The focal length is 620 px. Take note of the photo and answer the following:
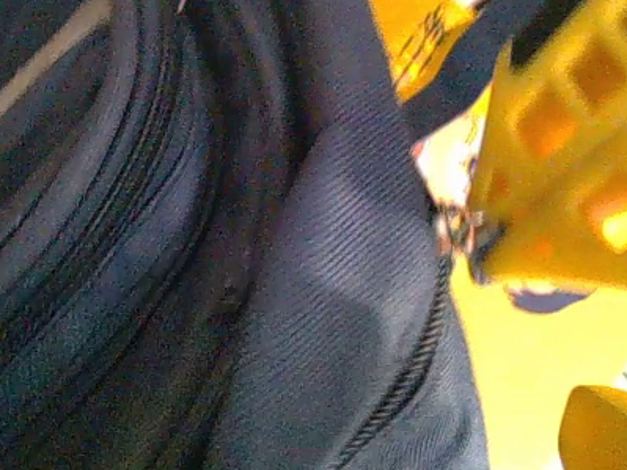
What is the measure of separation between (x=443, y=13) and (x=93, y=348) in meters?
0.244

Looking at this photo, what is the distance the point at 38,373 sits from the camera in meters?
0.100

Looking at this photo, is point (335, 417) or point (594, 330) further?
point (594, 330)

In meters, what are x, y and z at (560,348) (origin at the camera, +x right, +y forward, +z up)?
(0.102, 0.273, -0.047)

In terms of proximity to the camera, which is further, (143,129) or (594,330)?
(594,330)

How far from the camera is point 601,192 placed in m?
0.105

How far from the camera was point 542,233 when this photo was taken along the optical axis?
0.112 metres

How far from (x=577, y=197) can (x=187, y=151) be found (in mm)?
66

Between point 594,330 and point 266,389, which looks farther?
point 594,330

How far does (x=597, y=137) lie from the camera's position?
4.01 inches

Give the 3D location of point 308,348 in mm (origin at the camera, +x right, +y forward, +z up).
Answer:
(-1, 97, -17)

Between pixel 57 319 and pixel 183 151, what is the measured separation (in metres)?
0.035

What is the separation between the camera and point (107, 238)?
0.101 meters

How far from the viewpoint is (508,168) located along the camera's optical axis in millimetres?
116

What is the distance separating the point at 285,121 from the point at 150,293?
38 mm

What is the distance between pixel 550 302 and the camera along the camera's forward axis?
0.271 meters

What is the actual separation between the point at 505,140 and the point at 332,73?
3.4 cm

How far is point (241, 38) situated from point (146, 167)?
0.033m

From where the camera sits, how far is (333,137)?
103mm

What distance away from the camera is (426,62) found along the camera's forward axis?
28.2cm

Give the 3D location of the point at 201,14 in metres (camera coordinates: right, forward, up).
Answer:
(-0.022, 0.120, 0.044)
